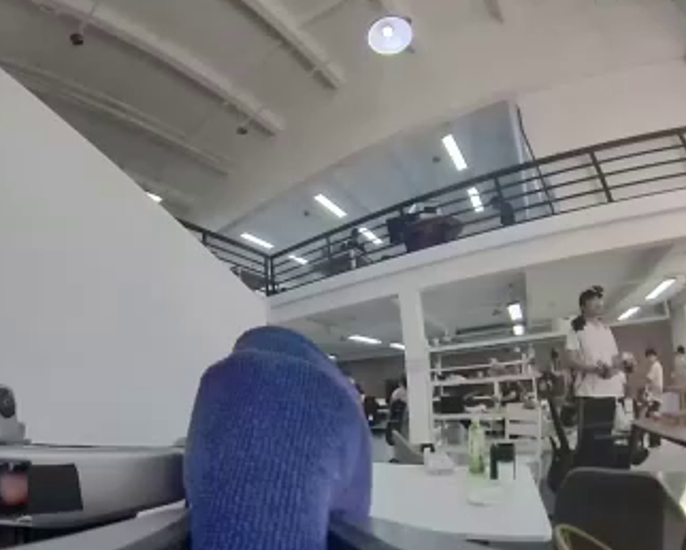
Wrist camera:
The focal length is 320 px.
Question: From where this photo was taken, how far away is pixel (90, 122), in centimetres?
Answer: About 489.5 centimetres.

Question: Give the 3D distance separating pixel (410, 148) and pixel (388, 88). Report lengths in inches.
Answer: About 54.5 inches.

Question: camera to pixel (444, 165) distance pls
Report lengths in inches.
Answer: About 272.8 inches.

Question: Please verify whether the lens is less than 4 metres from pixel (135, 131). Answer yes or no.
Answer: No.

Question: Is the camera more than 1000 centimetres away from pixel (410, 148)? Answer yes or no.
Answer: No.

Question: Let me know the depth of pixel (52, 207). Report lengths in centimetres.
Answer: About 155.6 centimetres.

